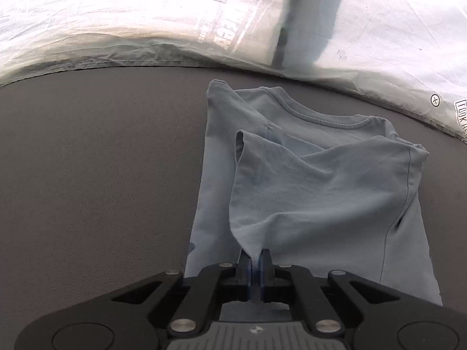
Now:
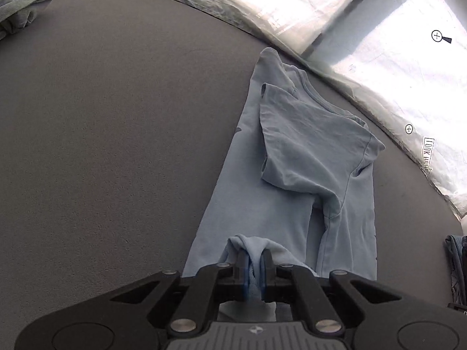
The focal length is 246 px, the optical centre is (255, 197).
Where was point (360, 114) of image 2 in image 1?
[374, 109]
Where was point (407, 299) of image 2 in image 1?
on the gripper
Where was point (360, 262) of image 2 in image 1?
hidden
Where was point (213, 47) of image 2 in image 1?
[149, 111]
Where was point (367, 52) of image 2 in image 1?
[350, 26]
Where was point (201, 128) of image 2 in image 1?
[144, 259]
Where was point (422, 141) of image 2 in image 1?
[454, 108]
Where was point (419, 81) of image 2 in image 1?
[426, 38]
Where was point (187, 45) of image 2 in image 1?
[115, 125]
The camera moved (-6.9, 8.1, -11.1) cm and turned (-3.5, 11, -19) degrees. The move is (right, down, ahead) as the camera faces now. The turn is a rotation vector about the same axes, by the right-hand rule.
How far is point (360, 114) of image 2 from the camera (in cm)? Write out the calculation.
Same point in image 1: (374, 109)
Lens distortion: too large to triangulate
Depth ≈ 53.7 cm
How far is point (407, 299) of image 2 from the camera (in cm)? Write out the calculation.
Same point in image 1: it moves with the camera, so can't triangulate
Depth ≈ 6.5 cm
